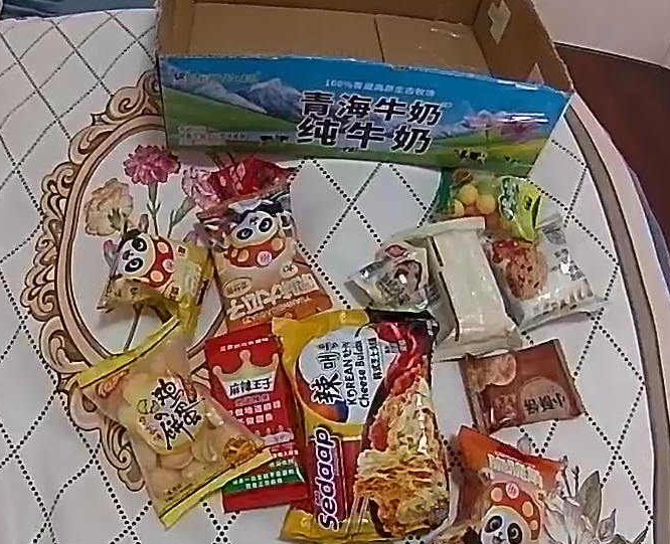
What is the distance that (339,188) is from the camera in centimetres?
53.9

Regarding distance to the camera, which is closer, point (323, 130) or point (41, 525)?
point (41, 525)

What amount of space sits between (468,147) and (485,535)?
32.7cm

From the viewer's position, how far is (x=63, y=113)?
558 mm

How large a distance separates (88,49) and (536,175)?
0.473m

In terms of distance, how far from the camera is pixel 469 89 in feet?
1.581

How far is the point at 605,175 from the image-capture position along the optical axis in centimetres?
56.6

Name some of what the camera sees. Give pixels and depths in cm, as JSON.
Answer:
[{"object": "brown biscuit pack", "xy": [521, 387], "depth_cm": 46.2}, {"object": "white pack", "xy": [466, 287], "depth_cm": 48.1}, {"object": "orange panda pack", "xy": [501, 513], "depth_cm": 38.2}, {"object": "yellow Sedaap noodle pack", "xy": [360, 427], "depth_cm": 41.5}, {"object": "empty open cardboard milk box", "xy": [355, 116], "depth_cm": 50.5}]

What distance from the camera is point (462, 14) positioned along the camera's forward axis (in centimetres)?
68.3

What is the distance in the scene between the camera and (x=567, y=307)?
0.488 meters

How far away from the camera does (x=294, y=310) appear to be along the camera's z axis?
0.487 meters

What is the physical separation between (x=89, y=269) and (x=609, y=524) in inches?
18.67

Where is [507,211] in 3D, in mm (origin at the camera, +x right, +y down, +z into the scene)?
(147, -54, 509)

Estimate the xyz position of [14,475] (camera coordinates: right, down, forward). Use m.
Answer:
(-0.242, 0.150, 0.403)

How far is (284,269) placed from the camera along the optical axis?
48.3 centimetres

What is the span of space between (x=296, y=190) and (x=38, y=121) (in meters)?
0.268
